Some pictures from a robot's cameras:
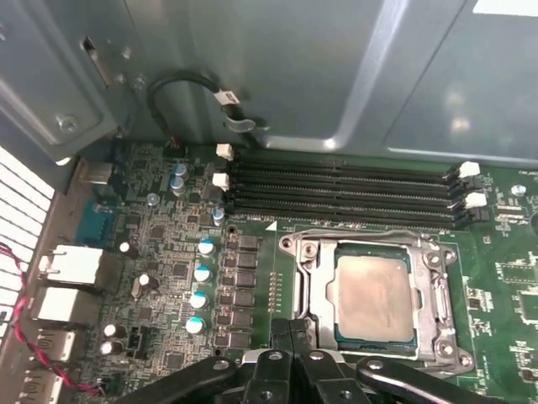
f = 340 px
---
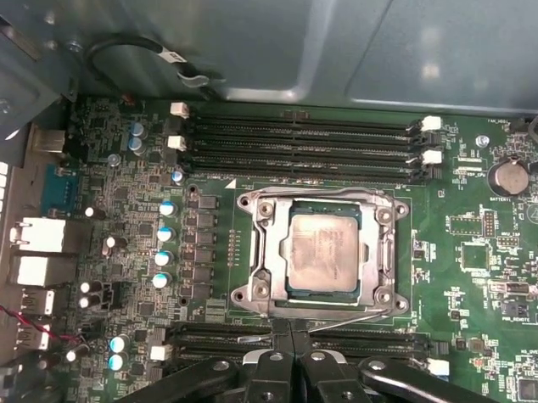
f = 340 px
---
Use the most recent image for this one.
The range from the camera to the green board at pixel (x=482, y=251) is 7.9 in.
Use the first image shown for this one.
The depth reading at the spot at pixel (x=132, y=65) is 6.3 in.
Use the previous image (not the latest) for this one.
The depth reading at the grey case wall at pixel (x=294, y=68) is 6.4 in.
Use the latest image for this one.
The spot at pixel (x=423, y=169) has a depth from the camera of 7.6 in.
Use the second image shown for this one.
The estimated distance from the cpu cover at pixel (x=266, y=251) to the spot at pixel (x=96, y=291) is 3.8 in.
